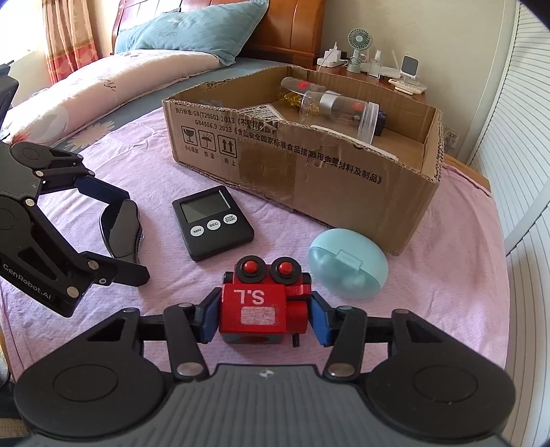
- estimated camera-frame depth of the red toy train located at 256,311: 12.0 cm
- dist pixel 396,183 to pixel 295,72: 31.2 cm
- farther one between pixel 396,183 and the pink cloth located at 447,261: the pink cloth located at 447,261
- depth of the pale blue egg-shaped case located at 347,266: 16.2 cm
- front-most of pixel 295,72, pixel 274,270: pixel 274,270
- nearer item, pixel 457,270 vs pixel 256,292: pixel 256,292
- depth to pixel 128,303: 15.9 cm
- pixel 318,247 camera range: 17.4 cm
